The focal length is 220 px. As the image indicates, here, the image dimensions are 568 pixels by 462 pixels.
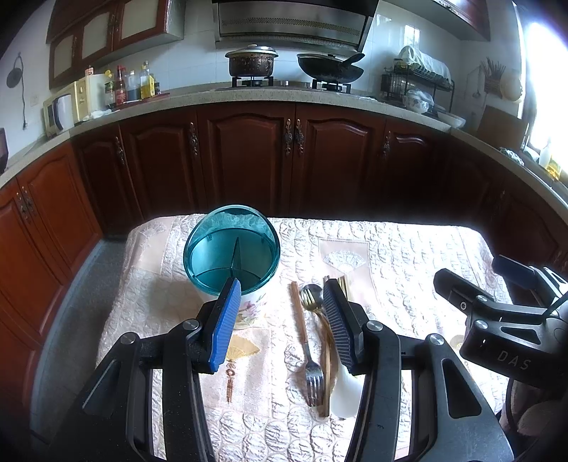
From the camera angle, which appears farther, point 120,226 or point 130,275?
point 120,226

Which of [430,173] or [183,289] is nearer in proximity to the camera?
[183,289]

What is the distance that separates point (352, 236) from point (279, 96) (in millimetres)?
624

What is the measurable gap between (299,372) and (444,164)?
115.8 centimetres

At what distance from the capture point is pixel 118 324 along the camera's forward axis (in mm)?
267

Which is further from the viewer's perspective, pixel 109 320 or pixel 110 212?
pixel 110 212

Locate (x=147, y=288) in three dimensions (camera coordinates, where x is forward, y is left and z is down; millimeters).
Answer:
(323, 233, 97)

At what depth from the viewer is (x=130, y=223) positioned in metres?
1.058

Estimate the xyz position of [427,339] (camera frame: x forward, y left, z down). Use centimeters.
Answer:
(6.7, -6.0, 4.4)

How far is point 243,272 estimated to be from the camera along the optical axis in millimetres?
268

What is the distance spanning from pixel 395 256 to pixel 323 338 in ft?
0.747

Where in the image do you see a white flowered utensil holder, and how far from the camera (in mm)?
(231,259), 285 mm

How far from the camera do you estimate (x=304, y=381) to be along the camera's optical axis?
0.241 m

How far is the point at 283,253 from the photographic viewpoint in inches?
15.80

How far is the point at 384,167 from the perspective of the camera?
92.8cm

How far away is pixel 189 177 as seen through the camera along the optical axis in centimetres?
92.6

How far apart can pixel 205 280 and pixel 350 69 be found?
103.9 centimetres

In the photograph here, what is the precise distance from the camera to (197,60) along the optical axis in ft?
3.225

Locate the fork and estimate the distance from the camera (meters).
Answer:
(307, 352), 0.275 meters
